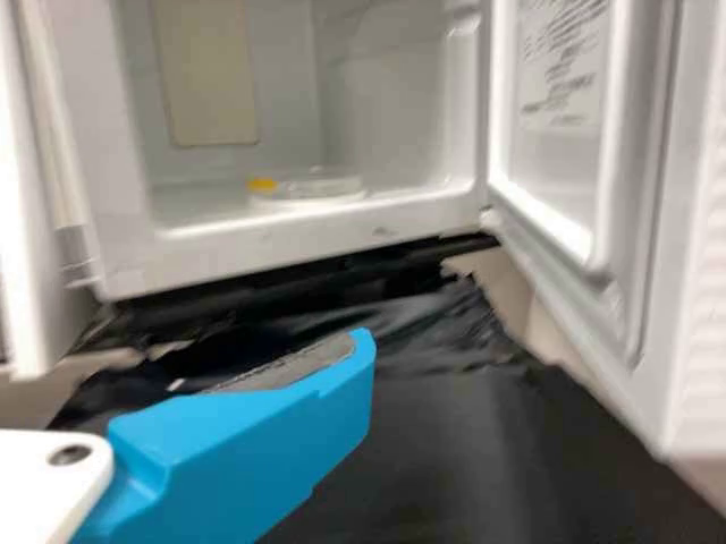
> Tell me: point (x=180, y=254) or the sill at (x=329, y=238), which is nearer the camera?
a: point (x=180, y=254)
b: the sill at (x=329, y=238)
a
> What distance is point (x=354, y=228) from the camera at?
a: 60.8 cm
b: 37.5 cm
b
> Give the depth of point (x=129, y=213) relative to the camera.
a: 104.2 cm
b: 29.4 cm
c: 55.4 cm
b
